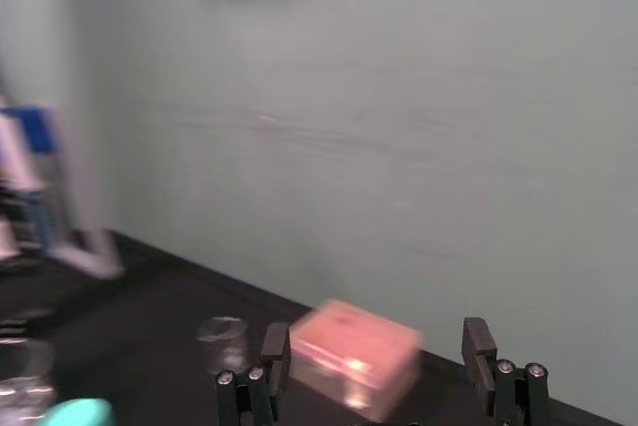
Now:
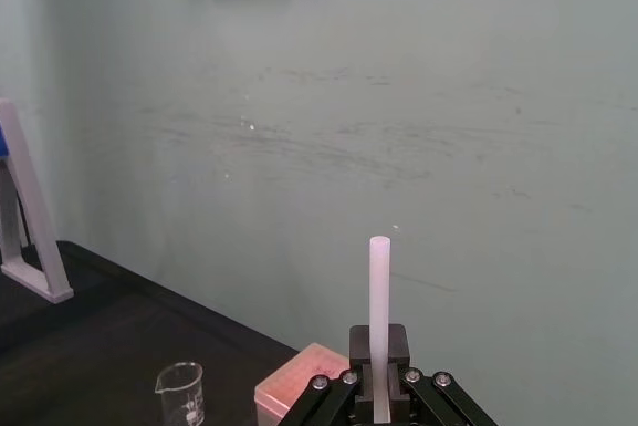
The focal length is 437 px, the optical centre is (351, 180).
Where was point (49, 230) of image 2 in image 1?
[92, 218]
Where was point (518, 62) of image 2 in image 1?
[506, 48]
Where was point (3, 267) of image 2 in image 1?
[52, 251]
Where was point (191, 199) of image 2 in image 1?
[213, 188]
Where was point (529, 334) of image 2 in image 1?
[526, 295]
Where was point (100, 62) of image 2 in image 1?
[121, 63]
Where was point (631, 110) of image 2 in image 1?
[608, 87]
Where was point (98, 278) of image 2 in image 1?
[138, 257]
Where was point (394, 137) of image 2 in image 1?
[398, 121]
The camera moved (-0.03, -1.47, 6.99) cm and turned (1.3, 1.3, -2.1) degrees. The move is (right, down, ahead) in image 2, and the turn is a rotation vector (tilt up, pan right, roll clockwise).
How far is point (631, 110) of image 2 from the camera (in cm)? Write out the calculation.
Same point in image 1: (608, 87)
Lens distortion: small
With the camera's turn undone = (608, 87) rotated by (-1.3, -1.3, 2.1) degrees = (597, 108)
Disparity in x = 597 - 631 = -34 px
Pixels from centre = 597 - 351 = 246 px
Depth = (focal length * move right - pixels from centre * move ahead) / disparity = (437 * (-0.03) - 246 * 6.99) / (-34) = (-13.11 - 1719.54) / (-34) = -1732.65 / (-34) = 51.0 cm
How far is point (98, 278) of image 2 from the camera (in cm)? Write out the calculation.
Same point in image 1: (138, 257)
Lens distortion: small
With the camera's turn undone = (138, 257) rotated by (-1.3, -1.3, 2.1) degrees = (122, 260)
Disparity in x = 122 - 98 = 24 px
Pixels from centre = 122 - 351 = -229 px
Depth = (focal length * move right - pixels from centre * move ahead) / disparity = (437 * (-0.03) - (-229) * 6.99) / 24 = (-13.11 - (-1600.71)) / 24 = 1587.6 / 24 = 66.1 cm
